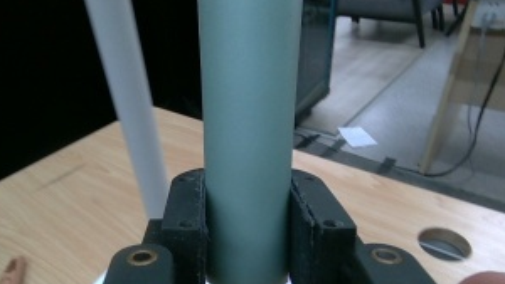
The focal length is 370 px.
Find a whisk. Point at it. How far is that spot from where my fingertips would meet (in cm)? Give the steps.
Where the fingertips would meet: pixel (251, 210), depth ≈ 11.2 cm
Whisk: pixel (249, 140), depth ≈ 8.5 cm
Ahead = object depth - fingertip depth = 8.5 - 11.2 = -2.7 cm
Right of the fingertips ≈ -0.3 cm
Down from the fingertips ≈ -1.8 cm
Total distance = √(ahead² + right² + down²) = √((-2.7)² + (-0.3)² + (-1.8)²) = 3.3 cm
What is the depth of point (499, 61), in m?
1.170
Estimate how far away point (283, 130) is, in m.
0.087
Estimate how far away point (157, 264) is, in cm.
6.9
